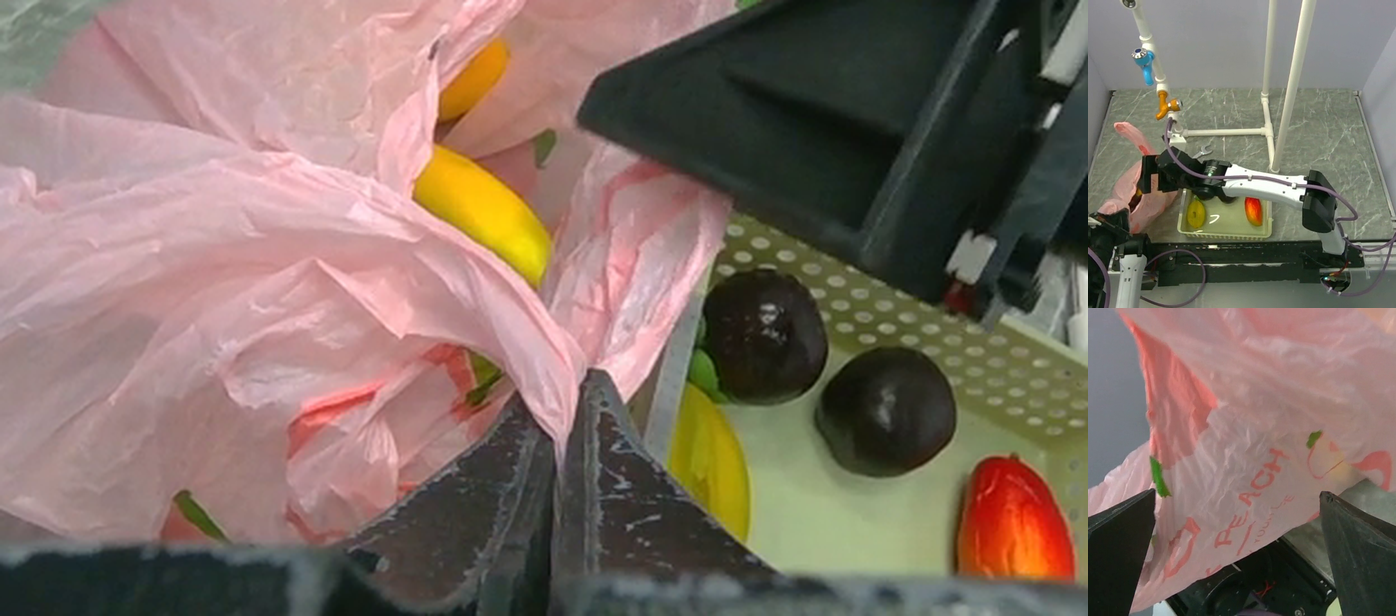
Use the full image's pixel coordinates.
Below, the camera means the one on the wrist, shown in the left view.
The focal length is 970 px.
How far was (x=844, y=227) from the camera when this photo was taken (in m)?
0.176

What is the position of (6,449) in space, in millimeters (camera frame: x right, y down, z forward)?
(-107, 28, 202)

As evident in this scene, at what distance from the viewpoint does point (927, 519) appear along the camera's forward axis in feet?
1.634

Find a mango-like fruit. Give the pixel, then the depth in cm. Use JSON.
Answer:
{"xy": [1006, 521], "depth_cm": 47.0}

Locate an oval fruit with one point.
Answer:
(701, 469)

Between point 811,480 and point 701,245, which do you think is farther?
point 811,480

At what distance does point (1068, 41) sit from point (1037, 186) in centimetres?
2.9

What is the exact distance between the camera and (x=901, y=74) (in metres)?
0.176

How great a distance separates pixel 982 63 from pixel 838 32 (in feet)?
0.100

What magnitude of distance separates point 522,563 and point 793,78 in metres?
0.138

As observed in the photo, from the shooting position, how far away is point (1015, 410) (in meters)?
0.525

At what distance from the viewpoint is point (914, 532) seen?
49.3 centimetres

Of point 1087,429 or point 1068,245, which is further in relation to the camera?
point 1087,429

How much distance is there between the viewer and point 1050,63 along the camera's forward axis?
0.175 meters

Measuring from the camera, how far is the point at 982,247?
18.2cm

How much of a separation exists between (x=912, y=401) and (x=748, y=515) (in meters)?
0.104

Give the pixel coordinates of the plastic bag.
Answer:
[94, 284]

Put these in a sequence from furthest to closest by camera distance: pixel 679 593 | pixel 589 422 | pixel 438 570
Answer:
pixel 589 422, pixel 438 570, pixel 679 593

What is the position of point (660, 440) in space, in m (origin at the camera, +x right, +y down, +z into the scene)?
(0.046, 0.051, 0.372)

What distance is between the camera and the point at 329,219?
0.563 ft
